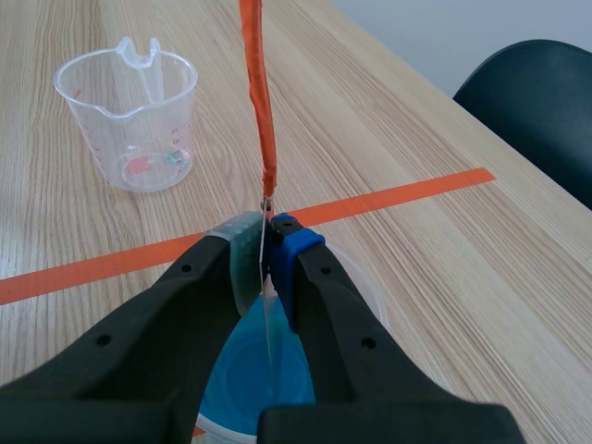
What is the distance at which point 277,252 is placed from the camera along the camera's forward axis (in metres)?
0.109

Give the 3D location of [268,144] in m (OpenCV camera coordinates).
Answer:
(-0.010, -0.023, 0.109)

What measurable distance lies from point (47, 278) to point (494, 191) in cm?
38.1

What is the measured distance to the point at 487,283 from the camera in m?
0.276

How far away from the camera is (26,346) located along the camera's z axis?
20.8 centimetres

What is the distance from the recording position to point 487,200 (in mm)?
341

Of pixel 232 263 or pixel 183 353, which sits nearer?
pixel 183 353

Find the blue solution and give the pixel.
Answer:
(243, 375)

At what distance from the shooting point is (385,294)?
0.259m

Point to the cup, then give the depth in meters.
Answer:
[132,116], 0.228 meters

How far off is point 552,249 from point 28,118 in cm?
49.8

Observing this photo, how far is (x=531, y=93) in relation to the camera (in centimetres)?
45.9

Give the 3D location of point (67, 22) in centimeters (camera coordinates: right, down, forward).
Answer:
(-32.2, -27.1, 49.0)

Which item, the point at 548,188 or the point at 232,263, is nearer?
the point at 232,263

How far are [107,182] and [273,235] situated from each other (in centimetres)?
24.5

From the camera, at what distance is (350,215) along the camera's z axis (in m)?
0.308

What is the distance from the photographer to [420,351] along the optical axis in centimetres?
23.4

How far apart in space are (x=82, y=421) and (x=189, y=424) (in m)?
0.042

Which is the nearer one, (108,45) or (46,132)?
(46,132)
